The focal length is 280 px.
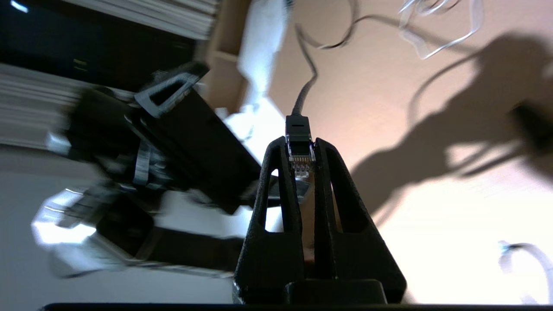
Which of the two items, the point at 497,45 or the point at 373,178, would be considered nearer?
the point at 497,45

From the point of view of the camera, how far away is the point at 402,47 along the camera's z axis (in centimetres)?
48.9

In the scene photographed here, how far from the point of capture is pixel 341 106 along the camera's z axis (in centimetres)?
63.2

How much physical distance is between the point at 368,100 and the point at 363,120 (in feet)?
0.131

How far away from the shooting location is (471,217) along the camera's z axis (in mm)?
341

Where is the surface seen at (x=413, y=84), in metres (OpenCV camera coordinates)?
(0.224, -0.119, 0.455)

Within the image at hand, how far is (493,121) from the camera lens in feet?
1.099

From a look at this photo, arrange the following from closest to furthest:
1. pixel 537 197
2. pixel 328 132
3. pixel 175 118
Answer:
pixel 175 118 < pixel 537 197 < pixel 328 132

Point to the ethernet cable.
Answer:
[298, 130]

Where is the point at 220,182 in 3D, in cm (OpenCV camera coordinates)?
(-4.6, 2.1, 22.6)

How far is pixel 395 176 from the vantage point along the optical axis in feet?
1.510

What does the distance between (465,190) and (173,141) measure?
1.164 ft

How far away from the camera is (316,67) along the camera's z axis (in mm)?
769

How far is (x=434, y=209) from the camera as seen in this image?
38.7 cm

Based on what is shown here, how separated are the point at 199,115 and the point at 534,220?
35.0 centimetres

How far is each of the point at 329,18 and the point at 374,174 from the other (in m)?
0.467

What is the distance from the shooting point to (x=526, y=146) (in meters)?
0.301
